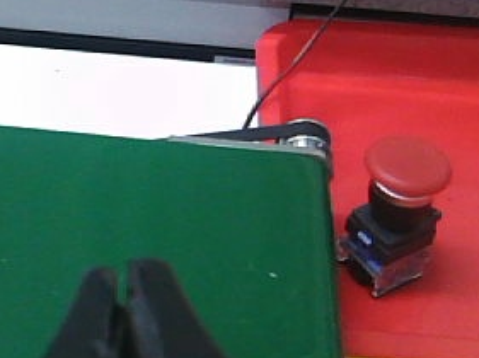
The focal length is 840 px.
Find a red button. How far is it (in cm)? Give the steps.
Location: (404, 164)
Opposite edges: (367, 167), (450, 167)
Span in pixels = 450 − 367 = 83 px
True span ≈ 3.6 cm
Depth = focal length × true span / span in pixels = 840 × 3.6 / 83 = 36.4 cm
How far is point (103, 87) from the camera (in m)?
0.56
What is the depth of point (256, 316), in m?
0.33
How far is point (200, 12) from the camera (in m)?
0.56
